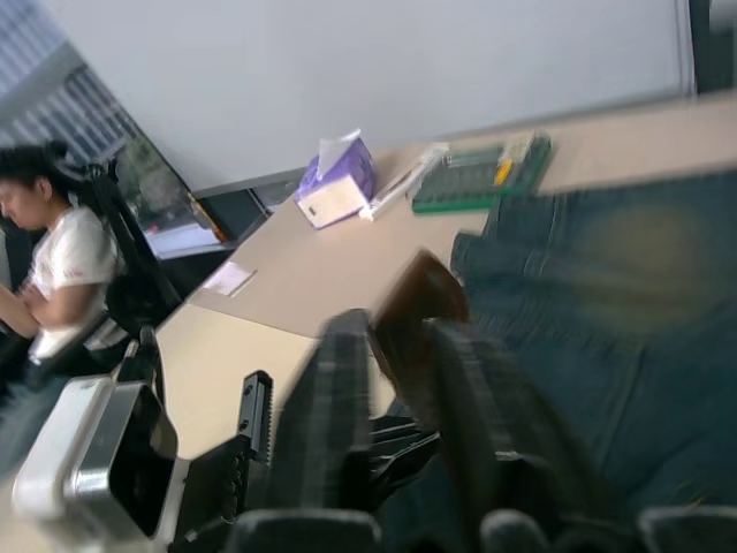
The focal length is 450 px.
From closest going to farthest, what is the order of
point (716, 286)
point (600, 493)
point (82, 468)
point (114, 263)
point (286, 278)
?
1. point (600, 493)
2. point (82, 468)
3. point (716, 286)
4. point (286, 278)
5. point (114, 263)

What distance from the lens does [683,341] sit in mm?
279

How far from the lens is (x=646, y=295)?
313mm

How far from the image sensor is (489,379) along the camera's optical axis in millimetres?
73

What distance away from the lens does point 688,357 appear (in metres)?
0.272

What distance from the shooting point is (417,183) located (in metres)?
0.619

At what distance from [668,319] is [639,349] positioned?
0.091ft

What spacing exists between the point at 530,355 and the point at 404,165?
421mm

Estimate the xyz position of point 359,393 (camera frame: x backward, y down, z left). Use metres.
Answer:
(-0.068, 0.017, 0.001)

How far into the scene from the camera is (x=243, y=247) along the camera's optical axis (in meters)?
0.749

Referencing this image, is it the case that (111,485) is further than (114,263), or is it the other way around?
(114,263)

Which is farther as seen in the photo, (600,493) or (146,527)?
(146,527)

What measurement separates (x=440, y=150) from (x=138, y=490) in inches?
23.10

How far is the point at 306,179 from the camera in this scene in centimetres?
65.6

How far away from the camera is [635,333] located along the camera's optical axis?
30.1cm

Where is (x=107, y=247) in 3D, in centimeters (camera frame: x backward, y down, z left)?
(-142.1, -10.0, 82.1)

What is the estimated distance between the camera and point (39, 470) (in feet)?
0.415

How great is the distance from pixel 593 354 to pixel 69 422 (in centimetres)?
29.6

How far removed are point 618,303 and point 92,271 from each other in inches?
57.79

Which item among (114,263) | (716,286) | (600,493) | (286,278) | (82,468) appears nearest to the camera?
(600,493)

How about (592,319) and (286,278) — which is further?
(286,278)

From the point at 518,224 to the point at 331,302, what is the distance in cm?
21.6

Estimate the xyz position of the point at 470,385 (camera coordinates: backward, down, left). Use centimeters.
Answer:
(-7.1, 1.7, -1.6)
